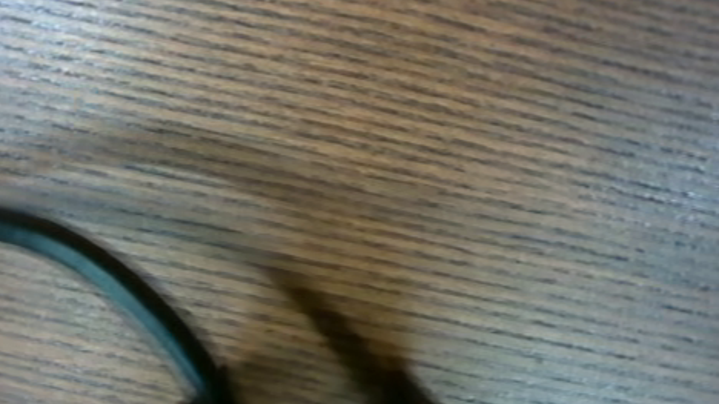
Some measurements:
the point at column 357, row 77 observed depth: 8 cm
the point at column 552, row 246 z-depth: 9 cm
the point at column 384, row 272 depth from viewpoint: 9 cm
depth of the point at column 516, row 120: 8 cm
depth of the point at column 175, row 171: 8 cm
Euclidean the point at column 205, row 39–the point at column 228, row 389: 6 cm
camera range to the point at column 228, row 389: 8 cm
